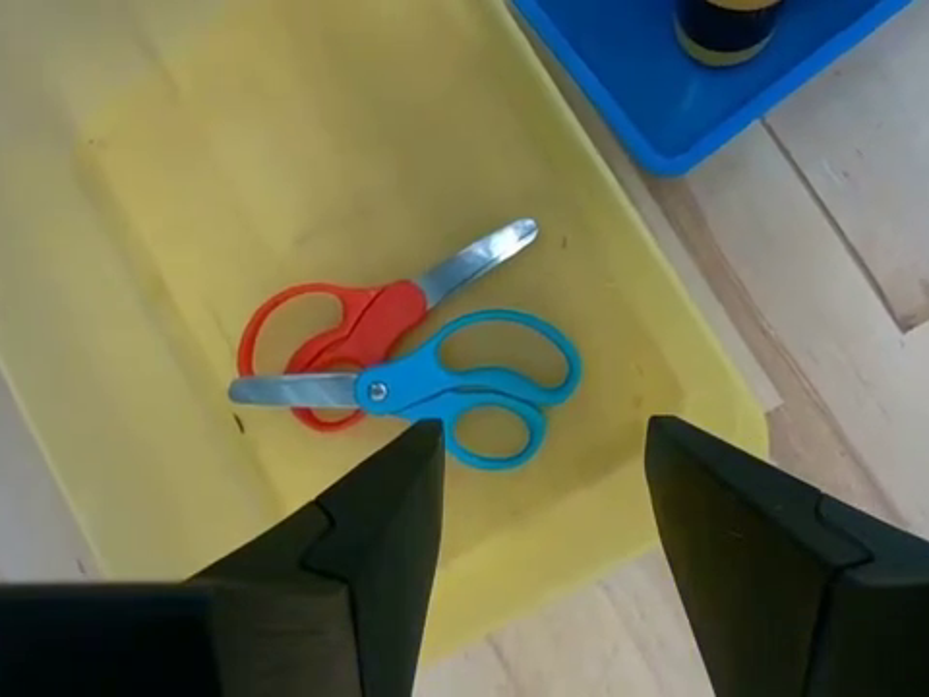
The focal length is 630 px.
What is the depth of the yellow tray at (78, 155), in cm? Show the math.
True size ≈ 25.9 cm
Opposite edges: (29, 424), (566, 103)
Size in the image = √((566 - 29)² + (424 - 103)²) = 626 px
Distance from the camera = focal length × true size / size in the image = 630 × 25.9 / 626 = 26.1 cm
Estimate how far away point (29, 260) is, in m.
0.264
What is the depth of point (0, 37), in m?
0.253
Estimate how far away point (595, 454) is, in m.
0.226
